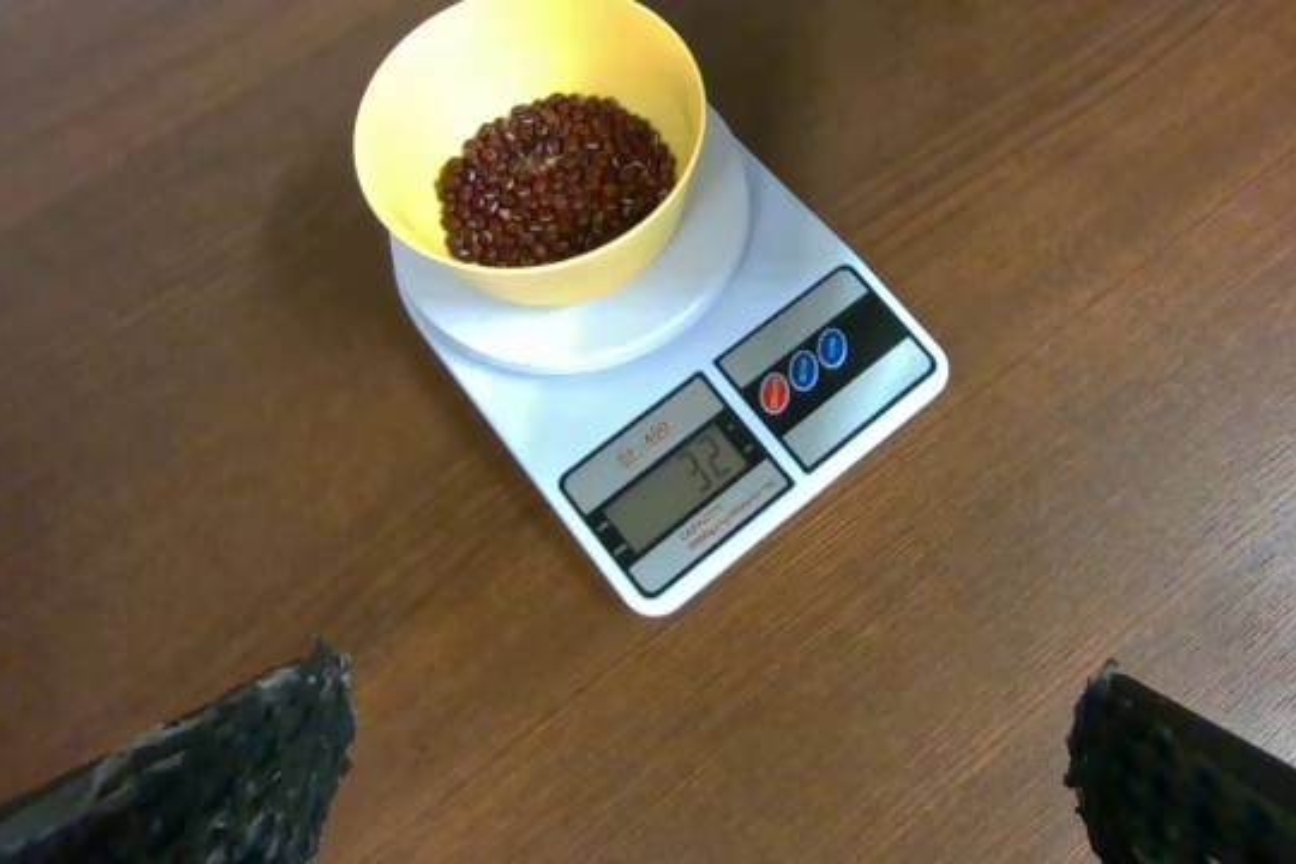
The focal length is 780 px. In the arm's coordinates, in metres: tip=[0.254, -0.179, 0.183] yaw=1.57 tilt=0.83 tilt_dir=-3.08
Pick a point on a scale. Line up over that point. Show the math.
Scale: pixel (687, 397)
Where the gripper would land: (754, 725)
Error right in the picture: about -0.025 m
Error up in the picture: about 0.116 m
Picture right, in the arm's axes = (cos(yaw), sin(yaw)) = (cos(1.57), sin(1.57)) = (0.001, 1.000)
Picture up, in the arm's axes = (-sin(yaw), cos(yaw)) = (-1.000, 0.001)
Move = error right * picture right + error up * picture up = -0.025 * (0.001, 1.000) + 0.116 * (-1.000, 0.001) = (-0.116, -0.025) m
New position = tip + move = (0.254, -0.179) + (-0.116, -0.025) = (0.138, -0.204) m
Length of the move = sqrt((-0.116)^2 + (-0.025)^2) = 0.119 m
Already lined up (within 0.02 m)? 0.119 >= 0.02, so no
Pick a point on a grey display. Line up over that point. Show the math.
Grey display: pixel (699, 469)
Where the gripper would land: (754, 725)
Error right in the picture: about -0.020 m
Error up in the picture: about 0.089 m
Picture right, in the arm's axes = (cos(yaw), sin(yaw)) = (cos(1.57), sin(1.57)) = (0.001, 1.000)
Picture up, in the arm's axes = (-sin(yaw), cos(yaw)) = (-1.000, 0.001)
Move = error right * picture right + error up * picture up = -0.020 * (0.001, 1.000) + 0.089 * (-1.000, 0.001) = (-0.089, -0.020) m
New position = tip + move = (0.254, -0.179) + (-0.089, -0.020) = (0.165, -0.199) m
Length of the move = sqrt((-0.089)^2 + (-0.020)^2) = 0.091 m
Already lined up (within 0.02 m)? 0.091 >= 0.02, so no
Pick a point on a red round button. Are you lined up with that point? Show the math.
Red round button: pixel (774, 387)
Where the gripper would land: (754, 725)
Error right in the picture: about 0.008 m
Error up in the picture: about 0.120 m
Picture right, in the arm's axes = (cos(yaw), sin(yaw)) = (cos(1.57), sin(1.57)) = (0.001, 1.000)
Picture up, in the arm's axes = (-sin(yaw), cos(yaw)) = (-1.000, 0.001)
Move = error right * picture right + error up * picture up = 0.008 * (0.001, 1.000) + 0.120 * (-1.000, 0.001) = (-0.120, 0.008) m
New position = tip + move = (0.254, -0.179) + (-0.120, 0.008) = (0.134, -0.171) m
Length of the move = sqrt((-0.120)^2 + 0.008^2) = 0.120 m
Lined up (within 0.02 m)? 0.120 >= 0.02, so no
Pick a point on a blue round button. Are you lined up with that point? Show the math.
Blue round button: pixel (831, 339)
Where the gripper would land: (754, 725)
Error right in the picture: about 0.030 m
Error up in the picture: about 0.140 m
Picture right, in the arm's axes = (cos(yaw), sin(yaw)) = (cos(1.57), sin(1.57)) = (0.001, 1.000)
Picture up, in the arm's axes = (-sin(yaw), cos(yaw)) = (-1.000, 0.001)
Move = error right * picture right + error up * picture up = 0.030 * (0.001, 1.000) + 0.140 * (-1.000, 0.001) = (-0.140, 0.030) m
New position = tip + move = (0.254, -0.179) + (-0.140, 0.030) = (0.114, -0.149) m
Length of the move = sqrt((-0.140)^2 + 0.030^2) = 0.143 m
Lined up (within 0.02 m)? 0.143 >= 0.02, so no
